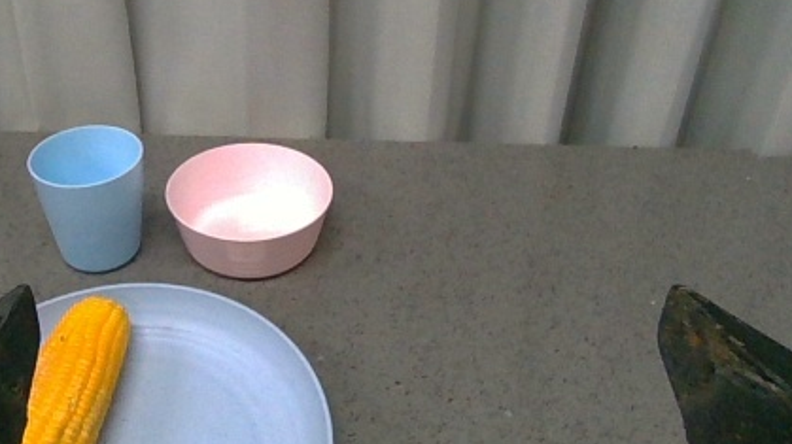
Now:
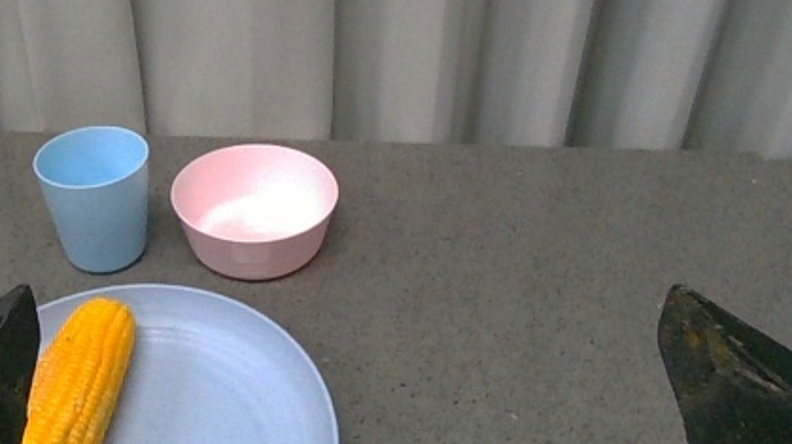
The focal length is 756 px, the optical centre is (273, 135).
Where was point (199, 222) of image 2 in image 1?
[194, 220]
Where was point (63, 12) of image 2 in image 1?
[57, 11]
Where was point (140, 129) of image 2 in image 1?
[135, 128]
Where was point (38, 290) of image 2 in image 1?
[35, 289]
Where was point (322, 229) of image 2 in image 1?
[317, 227]
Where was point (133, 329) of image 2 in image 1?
[127, 328]
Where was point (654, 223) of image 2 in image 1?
[649, 221]
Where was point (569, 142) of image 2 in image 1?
[564, 140]
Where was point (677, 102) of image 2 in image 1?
[671, 100]
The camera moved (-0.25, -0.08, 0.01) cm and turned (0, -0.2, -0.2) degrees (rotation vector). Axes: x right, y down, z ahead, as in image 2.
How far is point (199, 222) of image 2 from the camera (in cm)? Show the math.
In image 1: (194, 220)
Lens distortion: small
Corrected for the turn = (194, 220) rotated by (0, 0.2, 0.2) degrees = (196, 220)
Shift in x = 196 - 199 = -3 px, too small to triangulate
Depth ~ 56.6 cm
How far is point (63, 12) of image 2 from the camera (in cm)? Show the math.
In image 1: (57, 11)
Lens distortion: small
Corrected for the turn = (57, 11) rotated by (0, 0.2, 0.2) degrees = (60, 10)
Shift in x = 60 - 63 = -3 px, too small to triangulate
Depth ~ 63.5 cm
